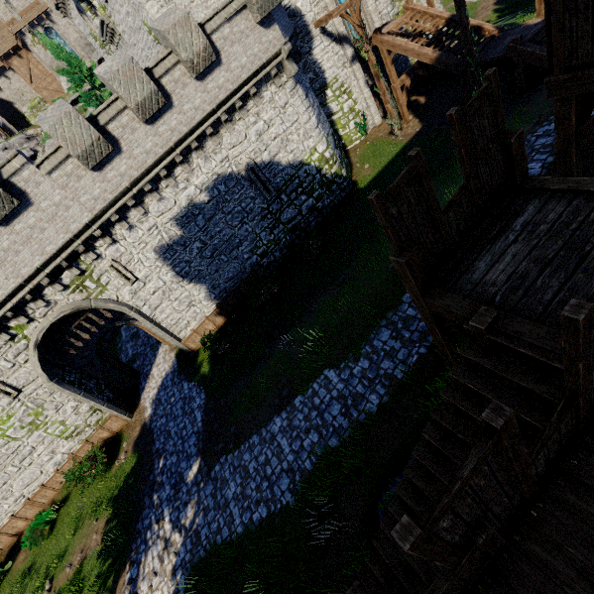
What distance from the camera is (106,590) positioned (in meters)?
11.7

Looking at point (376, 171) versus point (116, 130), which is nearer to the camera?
point (116, 130)

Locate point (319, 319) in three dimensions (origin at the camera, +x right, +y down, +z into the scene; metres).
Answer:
(0.99, 1.00, 13.48)

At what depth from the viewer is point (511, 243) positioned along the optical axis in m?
5.56

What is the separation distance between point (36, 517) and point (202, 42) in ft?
78.7

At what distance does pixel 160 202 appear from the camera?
1568 cm

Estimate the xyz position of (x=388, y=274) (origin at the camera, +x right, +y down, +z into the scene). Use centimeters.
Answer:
(333, -81, 1148)

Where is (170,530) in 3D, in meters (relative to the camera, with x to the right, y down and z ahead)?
(-4.79, 8.83, 11.88)

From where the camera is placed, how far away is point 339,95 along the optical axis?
23.0 meters

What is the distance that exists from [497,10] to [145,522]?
4008cm

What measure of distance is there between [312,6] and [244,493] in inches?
1048

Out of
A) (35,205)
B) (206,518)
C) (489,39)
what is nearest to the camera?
(206,518)

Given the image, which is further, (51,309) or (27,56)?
(27,56)

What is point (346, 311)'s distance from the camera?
12.1 m

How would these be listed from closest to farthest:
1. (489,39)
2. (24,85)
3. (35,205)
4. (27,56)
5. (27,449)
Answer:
(35,205)
(27,449)
(489,39)
(27,56)
(24,85)

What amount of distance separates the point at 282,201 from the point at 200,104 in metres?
6.21

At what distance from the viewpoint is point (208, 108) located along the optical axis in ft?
49.3

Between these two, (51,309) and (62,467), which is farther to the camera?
(62,467)

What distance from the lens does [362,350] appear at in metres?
10.4

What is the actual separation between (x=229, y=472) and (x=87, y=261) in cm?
1131

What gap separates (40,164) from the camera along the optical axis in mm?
12775

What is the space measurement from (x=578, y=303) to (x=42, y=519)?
75.1 ft

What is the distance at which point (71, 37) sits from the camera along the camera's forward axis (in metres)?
41.2
